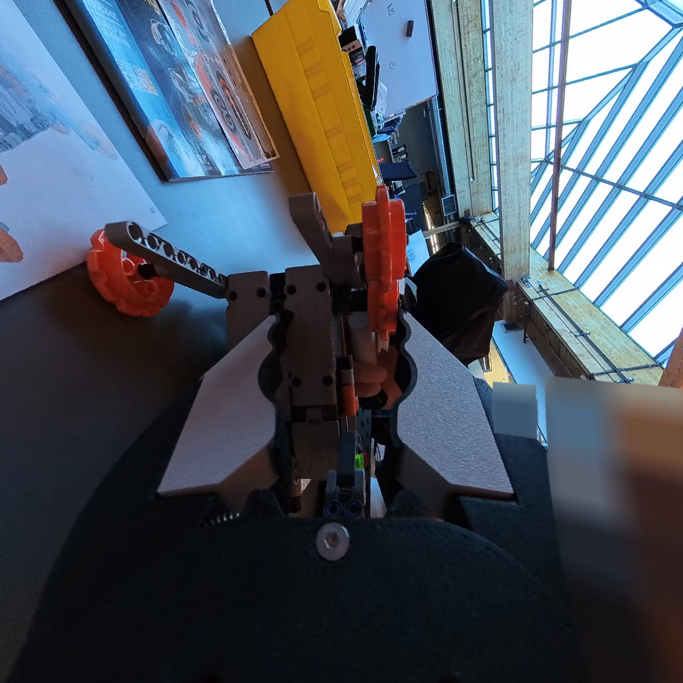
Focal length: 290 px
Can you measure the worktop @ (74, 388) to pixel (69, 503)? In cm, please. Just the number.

3.9

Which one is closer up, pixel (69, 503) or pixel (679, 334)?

pixel (69, 503)

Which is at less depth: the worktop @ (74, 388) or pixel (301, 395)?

worktop @ (74, 388)

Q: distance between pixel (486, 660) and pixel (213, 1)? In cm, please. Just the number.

48.3

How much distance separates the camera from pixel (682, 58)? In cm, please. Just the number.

428.1

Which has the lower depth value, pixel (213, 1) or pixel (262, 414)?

pixel (262, 414)

